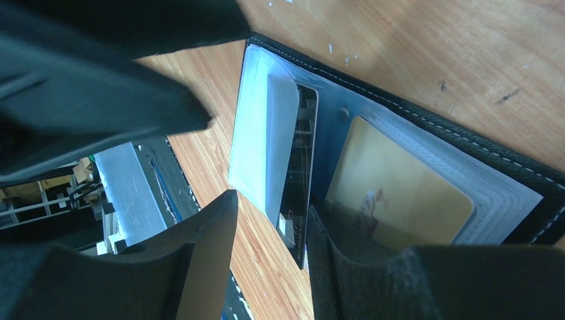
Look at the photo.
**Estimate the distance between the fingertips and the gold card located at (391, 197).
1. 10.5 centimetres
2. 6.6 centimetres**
2

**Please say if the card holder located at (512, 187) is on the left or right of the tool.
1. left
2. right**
2

